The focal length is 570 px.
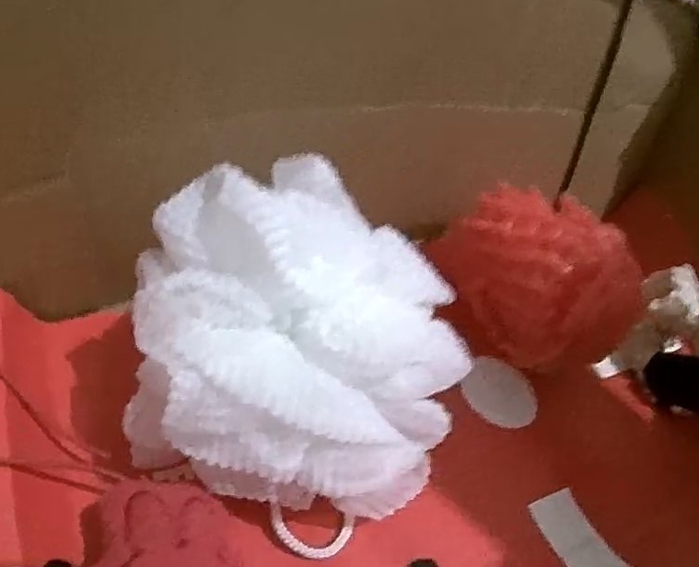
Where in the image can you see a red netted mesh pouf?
[545, 288]

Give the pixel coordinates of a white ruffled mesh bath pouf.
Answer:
(288, 346)

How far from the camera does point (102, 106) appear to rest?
0.145m

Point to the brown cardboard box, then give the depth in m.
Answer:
(201, 89), 0.157 m

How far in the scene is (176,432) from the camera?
0.409 ft

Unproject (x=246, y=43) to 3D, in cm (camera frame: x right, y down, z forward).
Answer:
(-2.6, -7.1, 15.3)

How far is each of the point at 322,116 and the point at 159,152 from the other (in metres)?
0.054

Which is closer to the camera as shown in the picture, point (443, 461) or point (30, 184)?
point (30, 184)

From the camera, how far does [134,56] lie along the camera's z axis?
140mm

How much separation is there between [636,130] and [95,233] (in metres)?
0.248

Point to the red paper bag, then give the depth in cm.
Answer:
(651,522), 17.5 cm

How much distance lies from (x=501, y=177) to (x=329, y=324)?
14.1 cm

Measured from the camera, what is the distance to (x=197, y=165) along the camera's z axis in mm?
175

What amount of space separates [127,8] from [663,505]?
0.783 ft

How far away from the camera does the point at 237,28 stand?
149mm

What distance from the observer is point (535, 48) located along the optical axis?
0.197 m

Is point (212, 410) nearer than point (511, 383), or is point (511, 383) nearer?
point (212, 410)

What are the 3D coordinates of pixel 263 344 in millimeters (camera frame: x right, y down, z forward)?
(-20, 14, 128)

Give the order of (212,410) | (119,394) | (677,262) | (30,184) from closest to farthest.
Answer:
(212,410) < (30,184) < (119,394) < (677,262)

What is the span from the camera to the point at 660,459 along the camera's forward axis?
0.196 metres

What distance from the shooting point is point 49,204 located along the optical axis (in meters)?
0.157
